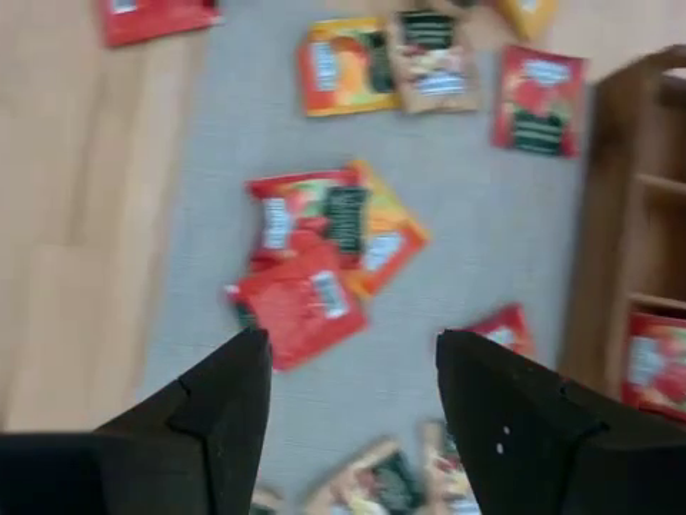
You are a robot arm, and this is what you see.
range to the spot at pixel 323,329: 11.9 inches
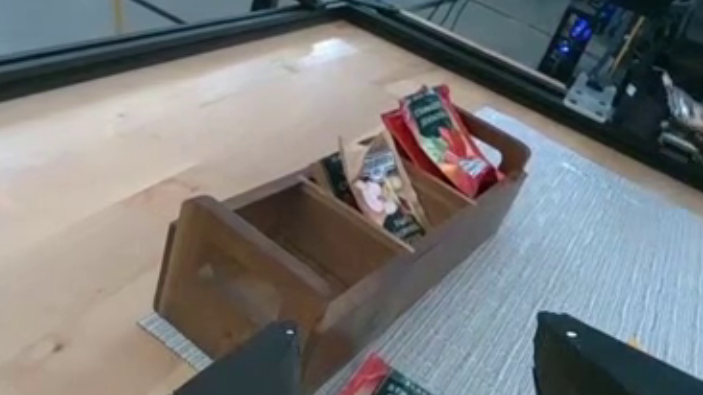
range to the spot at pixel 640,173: 25.6 inches
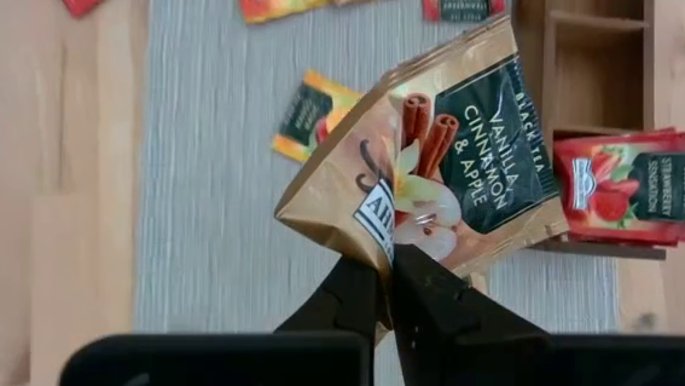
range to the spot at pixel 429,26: 12.0 inches
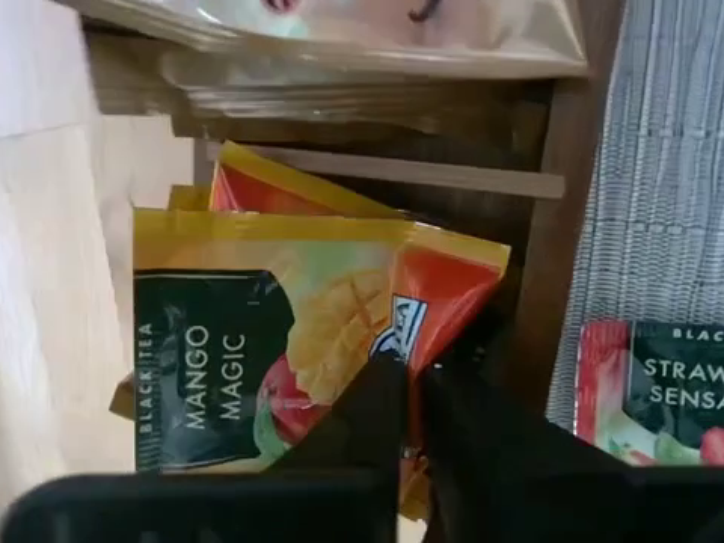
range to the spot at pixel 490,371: 4.5 inches
